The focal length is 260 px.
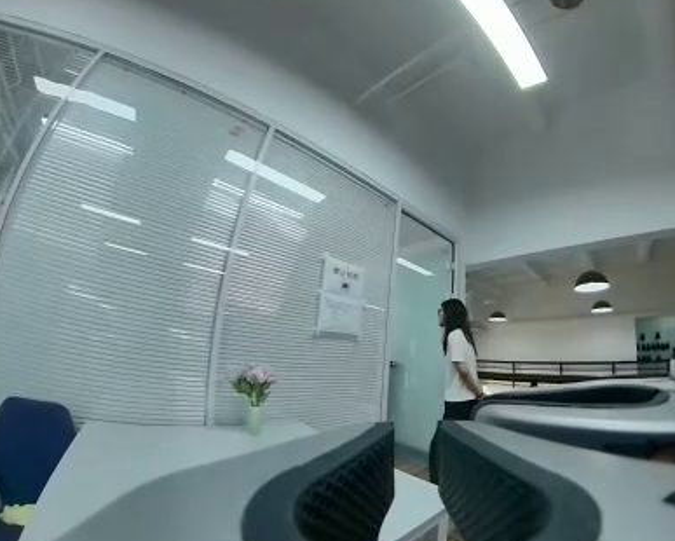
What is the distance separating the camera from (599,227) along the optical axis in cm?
150.2

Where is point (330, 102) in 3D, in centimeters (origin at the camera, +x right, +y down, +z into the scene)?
(-10.3, -124.4, 182.4)

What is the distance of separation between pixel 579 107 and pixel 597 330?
4313 mm

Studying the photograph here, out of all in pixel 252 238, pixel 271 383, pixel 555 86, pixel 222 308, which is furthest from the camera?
pixel 555 86

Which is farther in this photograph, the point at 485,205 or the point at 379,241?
the point at 485,205

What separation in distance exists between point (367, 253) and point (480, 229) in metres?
1.50

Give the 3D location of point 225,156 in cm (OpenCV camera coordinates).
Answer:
(-61.6, -60.8, 138.6)

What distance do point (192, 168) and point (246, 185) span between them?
0.29m

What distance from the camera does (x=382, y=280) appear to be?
73.12 inches

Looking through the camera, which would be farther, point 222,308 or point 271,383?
point 222,308

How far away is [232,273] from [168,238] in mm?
343

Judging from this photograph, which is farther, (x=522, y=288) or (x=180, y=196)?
(x=522, y=288)

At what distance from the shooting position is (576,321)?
3.78m

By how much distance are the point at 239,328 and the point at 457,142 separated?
277.6cm

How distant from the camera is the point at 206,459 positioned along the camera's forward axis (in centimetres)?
75.8

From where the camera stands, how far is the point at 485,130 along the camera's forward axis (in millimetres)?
2300

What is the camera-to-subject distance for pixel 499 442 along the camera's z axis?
0.07 m

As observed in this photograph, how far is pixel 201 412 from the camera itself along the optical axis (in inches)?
43.80

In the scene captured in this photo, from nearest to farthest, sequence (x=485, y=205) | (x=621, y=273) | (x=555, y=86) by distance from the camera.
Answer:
(x=555, y=86)
(x=485, y=205)
(x=621, y=273)

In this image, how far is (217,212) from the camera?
52.28 inches

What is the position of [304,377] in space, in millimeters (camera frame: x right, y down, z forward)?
(-201, 590, 1420)

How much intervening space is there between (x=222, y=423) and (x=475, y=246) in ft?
8.56

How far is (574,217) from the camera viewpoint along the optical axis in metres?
1.70
